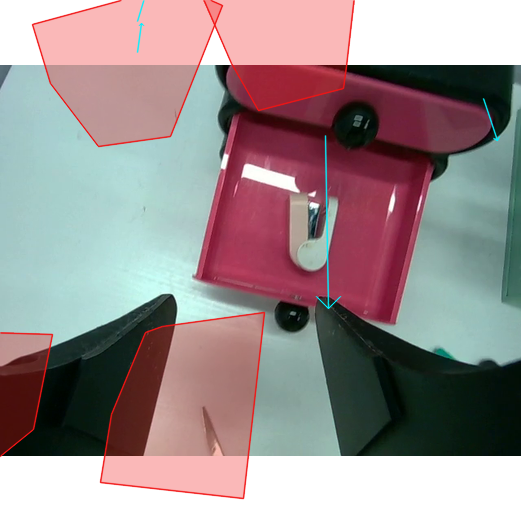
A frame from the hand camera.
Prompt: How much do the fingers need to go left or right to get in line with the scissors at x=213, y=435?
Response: For the scissors at x=213, y=435: 3.7 cm left.

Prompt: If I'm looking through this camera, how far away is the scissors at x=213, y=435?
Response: Estimated at 30.4 cm.

